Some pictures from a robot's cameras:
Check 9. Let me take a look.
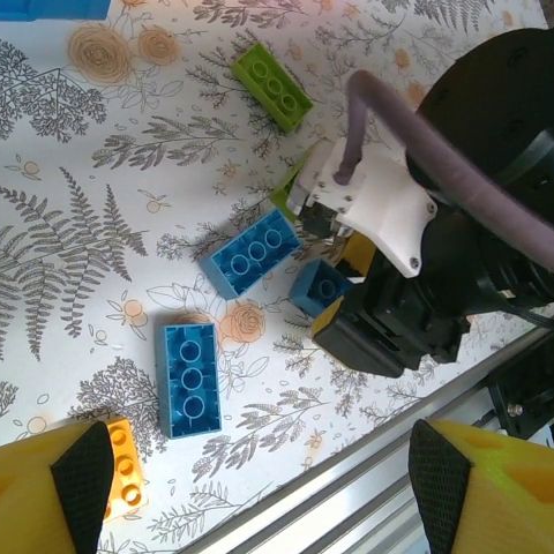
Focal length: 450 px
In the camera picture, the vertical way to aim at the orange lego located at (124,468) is down.
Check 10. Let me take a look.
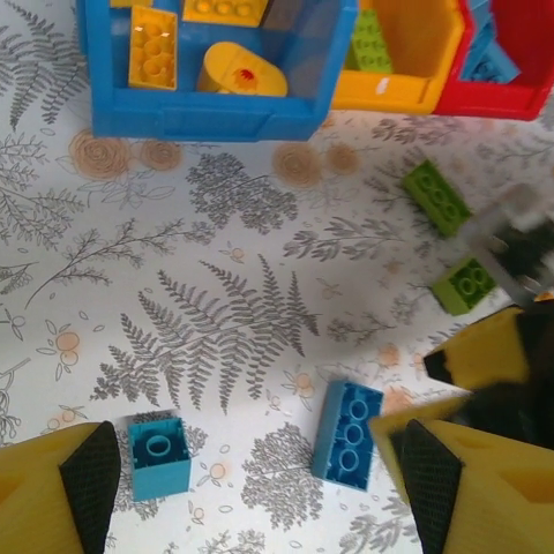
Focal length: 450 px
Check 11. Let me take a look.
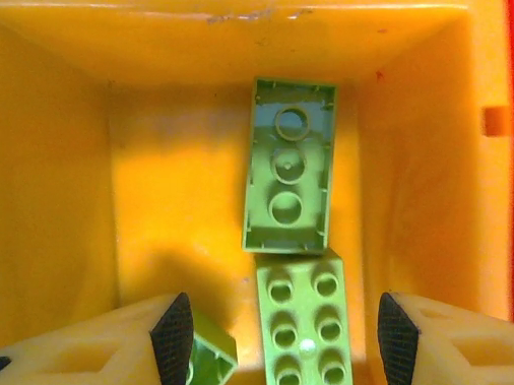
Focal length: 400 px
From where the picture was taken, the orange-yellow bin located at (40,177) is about 94 millimeters away.
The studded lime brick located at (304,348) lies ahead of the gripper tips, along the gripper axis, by 28 millimeters.
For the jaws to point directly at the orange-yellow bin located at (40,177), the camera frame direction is up.
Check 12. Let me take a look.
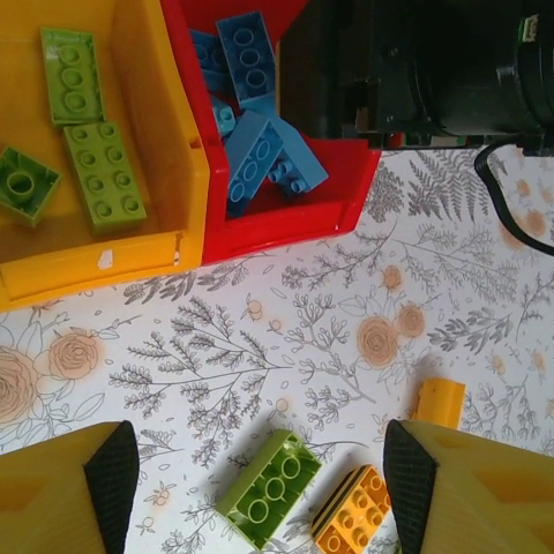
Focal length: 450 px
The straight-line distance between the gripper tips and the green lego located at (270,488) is 206 millimeters.
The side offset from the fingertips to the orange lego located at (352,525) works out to 62 millimeters to the right.
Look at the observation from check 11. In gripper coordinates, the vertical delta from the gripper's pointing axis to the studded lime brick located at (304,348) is 47 millimeters down.
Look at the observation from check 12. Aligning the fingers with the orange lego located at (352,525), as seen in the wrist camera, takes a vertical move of 196 millimeters down.
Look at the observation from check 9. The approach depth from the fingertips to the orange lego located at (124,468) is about 101 millimeters.
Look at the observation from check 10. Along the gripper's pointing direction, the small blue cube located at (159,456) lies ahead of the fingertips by 111 millimeters.
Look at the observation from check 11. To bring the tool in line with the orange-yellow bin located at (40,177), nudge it left.
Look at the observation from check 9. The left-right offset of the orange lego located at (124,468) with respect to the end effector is 70 millimeters to the left.
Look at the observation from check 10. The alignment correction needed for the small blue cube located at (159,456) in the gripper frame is 53 millimeters to the left and 126 millimeters down.
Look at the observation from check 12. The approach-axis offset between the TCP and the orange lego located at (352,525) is 119 millimeters.
